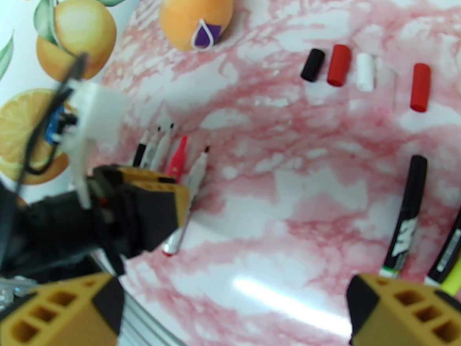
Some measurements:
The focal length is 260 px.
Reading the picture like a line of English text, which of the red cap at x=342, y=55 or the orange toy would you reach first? the orange toy
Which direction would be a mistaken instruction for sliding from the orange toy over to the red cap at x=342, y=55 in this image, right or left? left
